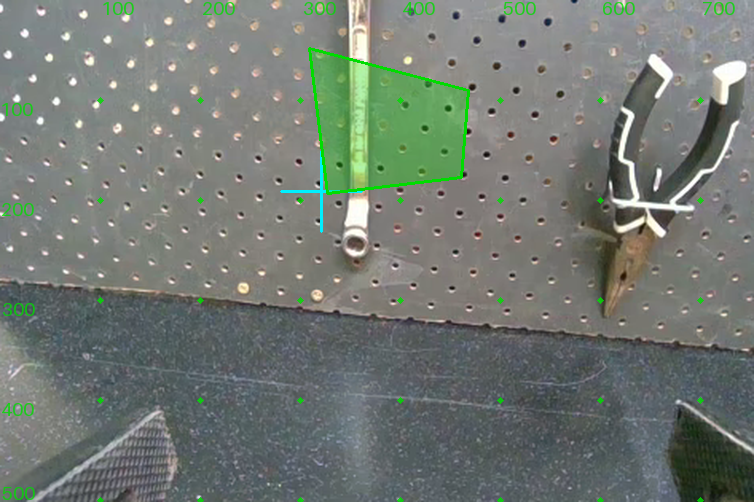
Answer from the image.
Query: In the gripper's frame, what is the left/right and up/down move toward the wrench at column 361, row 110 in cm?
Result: 4.4 cm to the left, 0.9 cm up.
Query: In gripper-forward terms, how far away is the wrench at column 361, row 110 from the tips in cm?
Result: Roughly 23.7 cm.
